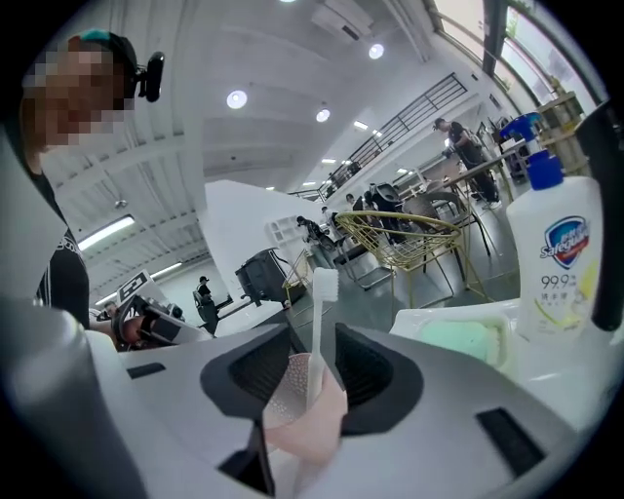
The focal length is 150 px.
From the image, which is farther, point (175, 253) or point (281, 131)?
point (281, 131)

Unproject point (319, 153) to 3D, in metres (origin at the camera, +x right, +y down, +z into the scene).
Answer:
(0.376, -5.015, 6.757)

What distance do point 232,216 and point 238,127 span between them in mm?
3295

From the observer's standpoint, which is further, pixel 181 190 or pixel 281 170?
pixel 281 170

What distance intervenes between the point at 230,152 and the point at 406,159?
6652 millimetres

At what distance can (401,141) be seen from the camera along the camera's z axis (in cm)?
377.9

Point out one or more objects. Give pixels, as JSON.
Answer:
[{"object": "white toothbrush", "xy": [315, 375]}]

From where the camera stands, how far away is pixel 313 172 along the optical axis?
26.573 feet

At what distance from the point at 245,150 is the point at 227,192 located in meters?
2.800

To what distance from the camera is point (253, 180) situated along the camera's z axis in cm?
676.5

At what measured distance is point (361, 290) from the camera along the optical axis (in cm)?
161.0

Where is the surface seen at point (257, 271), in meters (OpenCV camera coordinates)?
(-0.899, 0.342, 2.351)

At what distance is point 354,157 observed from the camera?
648.1 cm

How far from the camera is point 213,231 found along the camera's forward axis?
95.74 inches

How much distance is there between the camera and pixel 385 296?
1.202 meters

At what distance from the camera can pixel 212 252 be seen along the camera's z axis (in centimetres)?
238.4

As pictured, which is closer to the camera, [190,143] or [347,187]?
[190,143]

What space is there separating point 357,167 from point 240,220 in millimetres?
5209
